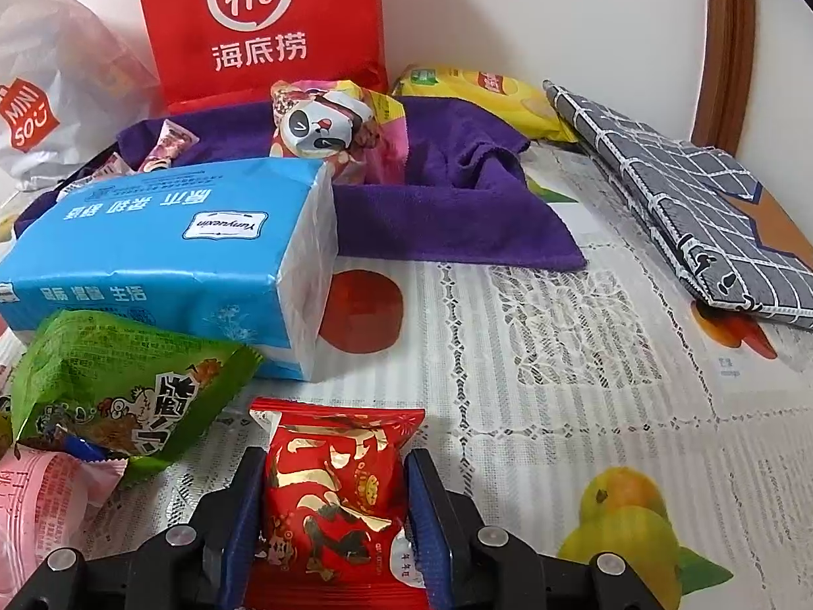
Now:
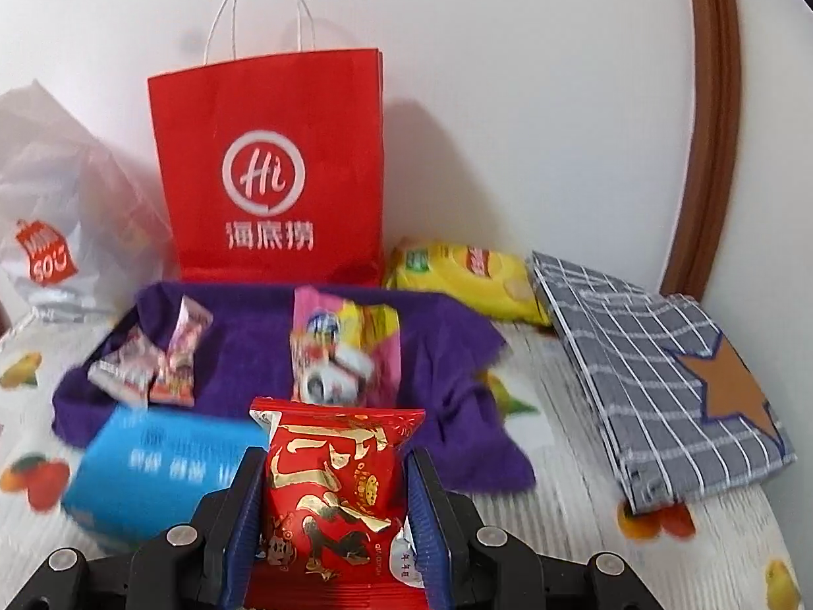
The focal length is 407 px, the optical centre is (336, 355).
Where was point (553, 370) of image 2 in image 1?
[586, 179]
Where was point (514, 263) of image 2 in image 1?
[531, 88]
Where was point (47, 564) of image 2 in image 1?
on the gripper
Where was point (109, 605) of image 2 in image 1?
on the gripper
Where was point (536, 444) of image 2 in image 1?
[579, 229]
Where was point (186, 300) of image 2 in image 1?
[168, 122]
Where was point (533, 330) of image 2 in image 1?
[558, 147]
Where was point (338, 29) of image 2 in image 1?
out of view
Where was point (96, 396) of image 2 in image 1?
hidden
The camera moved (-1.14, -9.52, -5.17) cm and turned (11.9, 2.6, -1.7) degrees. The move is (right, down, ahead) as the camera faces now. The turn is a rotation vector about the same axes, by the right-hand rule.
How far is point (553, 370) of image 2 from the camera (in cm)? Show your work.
Match in image 1: (586, 179)
Lens distortion: too large to triangulate
Depth by eye ≈ 34.9 cm
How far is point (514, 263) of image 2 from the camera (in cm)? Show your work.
Match in image 1: (531, 88)
Lens distortion: too large to triangulate
Depth by eye ≈ 43.8 cm
